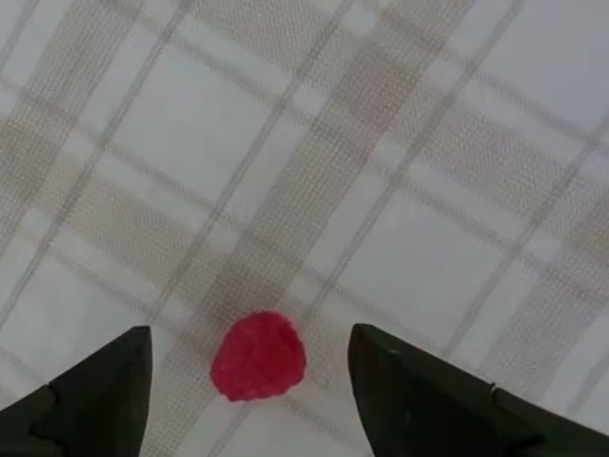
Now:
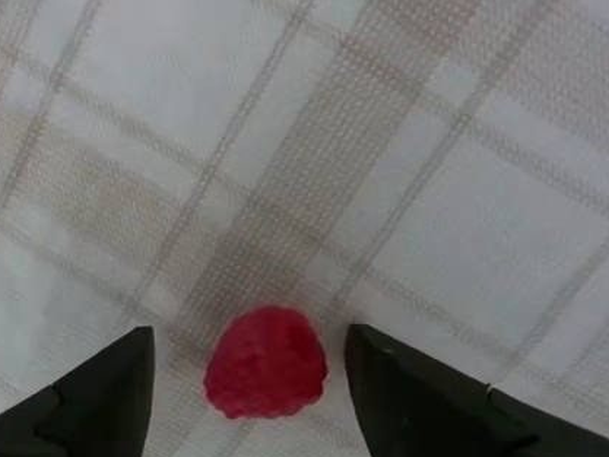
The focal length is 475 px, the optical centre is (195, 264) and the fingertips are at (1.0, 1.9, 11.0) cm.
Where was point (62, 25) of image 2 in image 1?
[110, 103]
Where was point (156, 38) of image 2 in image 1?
[180, 115]
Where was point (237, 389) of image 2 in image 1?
[237, 377]
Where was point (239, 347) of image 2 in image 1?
[239, 342]
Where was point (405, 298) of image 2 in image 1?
[363, 307]
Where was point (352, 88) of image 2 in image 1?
[320, 154]
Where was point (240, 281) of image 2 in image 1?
[238, 294]
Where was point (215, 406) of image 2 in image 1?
[220, 391]
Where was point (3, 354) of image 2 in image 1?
[43, 356]
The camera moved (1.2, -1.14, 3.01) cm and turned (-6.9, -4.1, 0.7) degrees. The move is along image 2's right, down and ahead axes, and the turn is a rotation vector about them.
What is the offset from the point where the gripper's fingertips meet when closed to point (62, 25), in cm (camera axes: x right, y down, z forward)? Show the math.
In image 1: (110, 103)
Lens distortion: small
With the camera's turn undone = (110, 103) rotated by (6.9, 4.1, -0.7) degrees = (139, 39)
Parallax in x = 139 − 62 = 77 px
Pixels from centre = 139 − 195 = -56 px
Depth = (focal length × move right − pixels from centre × move ahead) ÷ parallax = (475 × 1.2 − (-56) × 3.01) ÷ 77 = (570 − (-168.56)) ÷ 77 = 738.56 ÷ 77 = 9.6 cm
Right of the camera = (x − centre x) × depth ÷ focal length = (62 − 195) × 9.6 ÷ 475 = -2.7 cm
Down from the camera = (y − centre y) × depth ÷ focal length = (25 − 264) × 9.6 ÷ 475 = -4.8 cm
Offset = (right, down, depth) − fingertips = (-2.7, -4.8, 9.6) − (1.0, 1.9, 11.0) = (-3.7, -6.7, -1.4) cm
Would the fingertips close on that exact spot? no
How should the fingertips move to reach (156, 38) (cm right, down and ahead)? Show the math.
In image 1: (180, 115)
Lens distortion: small
With the camera's turn undone = (180, 115) rotated by (6.9, 4.1, -0.7) degrees = (212, 49)
Parallax in x = 212 − 156 = 56 px
Pixels from centre = 212 − 195 = 17 px
Depth = (focal length × move right − pixels from centre × move ahead) ÷ parallax = (475 × 1.2 − 17 × 3.01) ÷ 56 = (570 − 51.17) ÷ 56 = 518.83 ÷ 56 = 9.3 cm
Right of the camera = (x − centre x) × depth ÷ focal length = (156 − 195) × 9.3 ÷ 475 = -0.8 cm
Down from the camera = (y − centre y) × depth ÷ focal length = (38 − 264) × 9.3 ÷ 475 = -4.4 cm
Offset = (right, down, depth) − fingertips = (-0.8, -4.4, 9.3) − (1.0, 1.9, 11.0) = (-1.8, -6.3, -1.7) cm
Would the fingertips close on that exact spot? no
